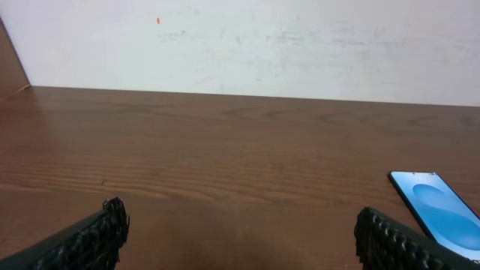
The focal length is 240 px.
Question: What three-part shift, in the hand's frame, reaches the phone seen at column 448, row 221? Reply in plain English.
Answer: 253 millimetres to the right, 152 millimetres down and 148 millimetres forward from the fingertips.

